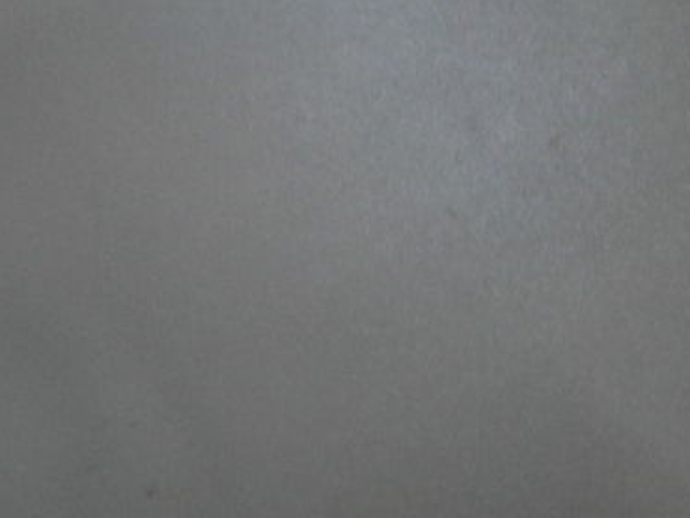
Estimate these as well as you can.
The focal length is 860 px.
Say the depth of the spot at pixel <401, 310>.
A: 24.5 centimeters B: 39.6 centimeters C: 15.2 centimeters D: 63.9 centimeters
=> A
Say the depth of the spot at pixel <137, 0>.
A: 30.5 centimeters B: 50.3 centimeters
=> A
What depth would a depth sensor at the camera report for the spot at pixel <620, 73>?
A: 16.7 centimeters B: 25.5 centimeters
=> B
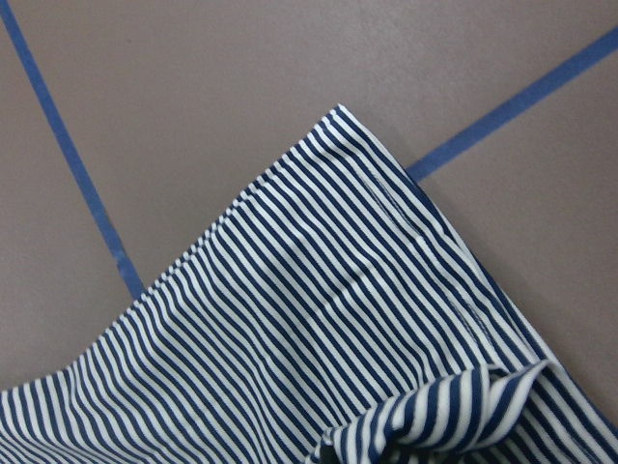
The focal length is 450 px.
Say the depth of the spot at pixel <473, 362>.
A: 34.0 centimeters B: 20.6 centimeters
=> B
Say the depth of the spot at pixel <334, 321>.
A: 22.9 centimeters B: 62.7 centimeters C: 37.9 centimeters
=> A
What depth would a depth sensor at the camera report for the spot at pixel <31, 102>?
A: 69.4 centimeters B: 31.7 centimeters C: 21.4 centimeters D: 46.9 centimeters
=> B
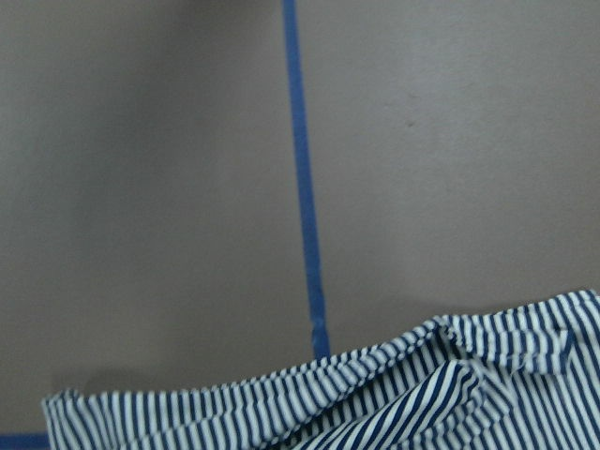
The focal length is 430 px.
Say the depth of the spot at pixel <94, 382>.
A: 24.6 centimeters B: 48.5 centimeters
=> A
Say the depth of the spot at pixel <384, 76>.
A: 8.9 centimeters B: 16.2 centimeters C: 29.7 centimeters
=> C
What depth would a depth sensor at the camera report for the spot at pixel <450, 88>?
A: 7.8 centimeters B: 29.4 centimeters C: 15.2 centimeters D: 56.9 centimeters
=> B
